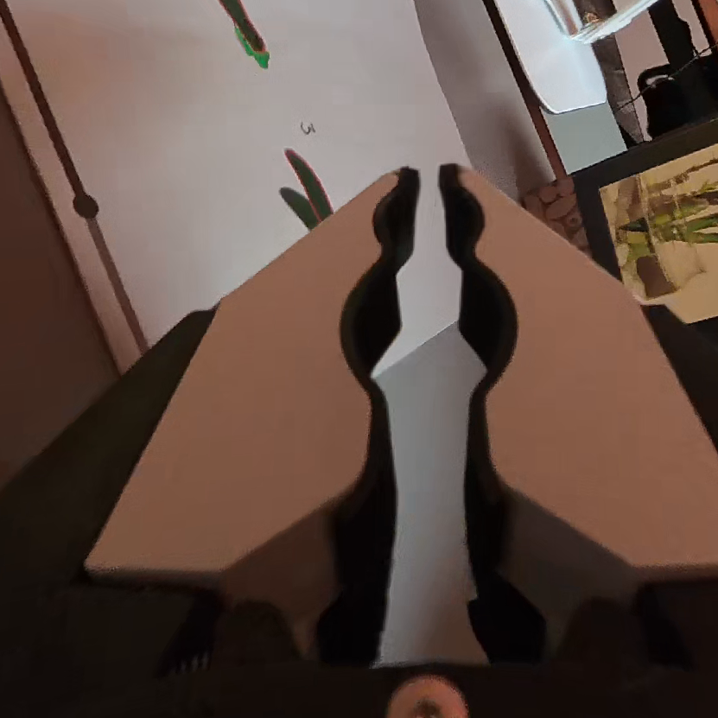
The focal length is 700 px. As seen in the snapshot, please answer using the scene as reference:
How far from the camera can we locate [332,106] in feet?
0.660

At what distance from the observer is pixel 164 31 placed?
15.7 cm

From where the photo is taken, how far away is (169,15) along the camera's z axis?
15.8 cm

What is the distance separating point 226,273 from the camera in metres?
0.158

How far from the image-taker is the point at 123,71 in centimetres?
14.6

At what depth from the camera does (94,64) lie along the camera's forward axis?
0.463 feet

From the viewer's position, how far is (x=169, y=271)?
0.478 ft

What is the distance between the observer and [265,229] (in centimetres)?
16.9
